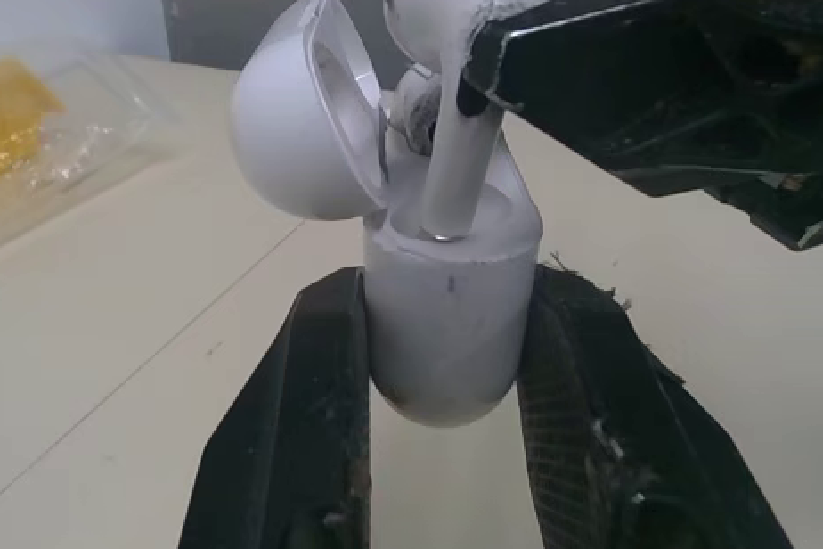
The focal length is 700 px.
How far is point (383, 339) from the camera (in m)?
0.082
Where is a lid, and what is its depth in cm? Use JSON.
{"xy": [305, 97], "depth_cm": 6.9}
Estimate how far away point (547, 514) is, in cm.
7.3
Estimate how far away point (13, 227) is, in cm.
42.9
